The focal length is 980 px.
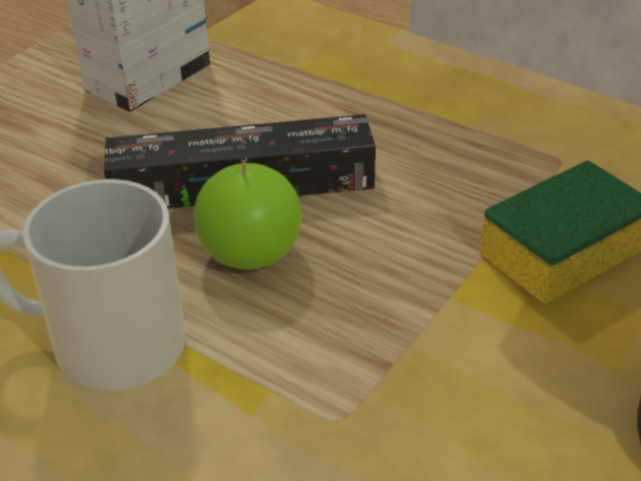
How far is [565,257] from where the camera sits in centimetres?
60.6

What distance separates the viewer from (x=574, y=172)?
2.194 ft

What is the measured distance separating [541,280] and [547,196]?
64 millimetres

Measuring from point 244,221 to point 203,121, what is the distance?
20.7 cm

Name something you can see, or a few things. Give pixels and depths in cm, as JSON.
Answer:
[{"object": "box", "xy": [274, 145], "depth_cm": 69.8}, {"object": "mug", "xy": [104, 303], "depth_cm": 53.1}, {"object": "sponge", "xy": [567, 230], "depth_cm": 62.2}]

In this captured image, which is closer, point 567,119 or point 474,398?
point 474,398

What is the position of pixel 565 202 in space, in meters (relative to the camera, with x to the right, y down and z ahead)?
(0.159, -0.024, 0.643)

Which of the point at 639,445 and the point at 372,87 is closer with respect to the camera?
the point at 639,445

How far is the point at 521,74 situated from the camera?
2.766 ft

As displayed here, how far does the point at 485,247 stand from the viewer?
654mm

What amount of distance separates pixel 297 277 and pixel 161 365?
0.116 metres

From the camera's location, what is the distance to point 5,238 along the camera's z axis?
557 millimetres

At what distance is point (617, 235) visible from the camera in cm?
63.1

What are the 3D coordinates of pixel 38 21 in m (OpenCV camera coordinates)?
(-0.725, -0.563, 2.511)

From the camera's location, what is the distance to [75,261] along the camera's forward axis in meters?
0.599

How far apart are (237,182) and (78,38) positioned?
26.1 cm

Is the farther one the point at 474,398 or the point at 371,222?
the point at 371,222

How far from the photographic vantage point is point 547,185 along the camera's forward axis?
0.658 meters
